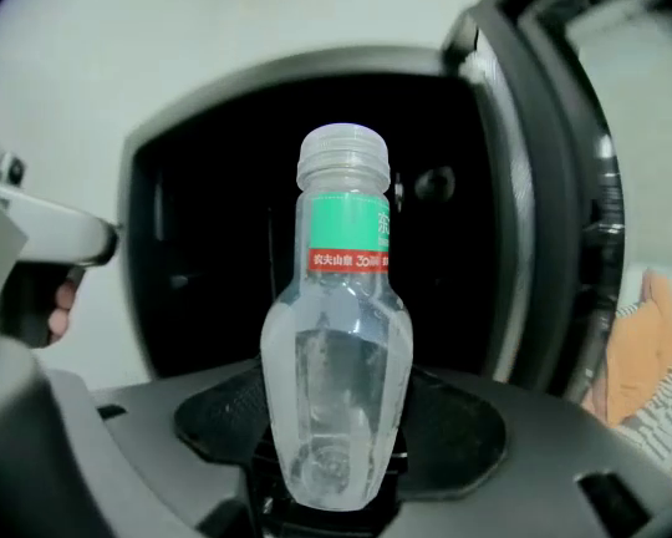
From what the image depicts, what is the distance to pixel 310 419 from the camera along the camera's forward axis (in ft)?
0.199

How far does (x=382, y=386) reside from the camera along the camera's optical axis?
0.196 feet

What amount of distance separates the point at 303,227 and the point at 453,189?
0.399ft

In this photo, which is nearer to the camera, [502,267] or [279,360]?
[279,360]

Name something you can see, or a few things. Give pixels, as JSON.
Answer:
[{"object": "clear bottle", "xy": [339, 359]}]

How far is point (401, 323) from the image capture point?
6.6 centimetres

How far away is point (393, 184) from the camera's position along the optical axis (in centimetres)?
16.4

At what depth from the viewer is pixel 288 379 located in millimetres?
62

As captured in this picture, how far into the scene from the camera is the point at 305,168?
74 mm

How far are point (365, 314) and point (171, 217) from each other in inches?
9.85

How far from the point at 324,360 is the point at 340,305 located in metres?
0.020

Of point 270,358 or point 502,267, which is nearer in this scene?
point 270,358

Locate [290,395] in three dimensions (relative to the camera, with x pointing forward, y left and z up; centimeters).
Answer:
(6.2, 1.7, -4.8)

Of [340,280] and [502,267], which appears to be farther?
[502,267]

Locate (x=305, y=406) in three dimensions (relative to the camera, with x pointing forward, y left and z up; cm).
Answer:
(6.1, 1.2, -5.2)

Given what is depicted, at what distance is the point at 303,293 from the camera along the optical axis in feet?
0.224

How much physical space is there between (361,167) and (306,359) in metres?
0.076

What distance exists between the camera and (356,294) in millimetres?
66
